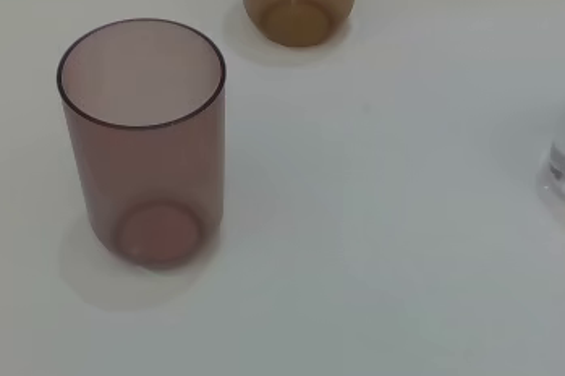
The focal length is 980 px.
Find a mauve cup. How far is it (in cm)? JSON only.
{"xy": [144, 141], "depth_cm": 37.6}
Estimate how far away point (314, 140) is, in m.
0.50
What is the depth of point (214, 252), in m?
0.45
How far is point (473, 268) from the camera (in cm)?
44.0
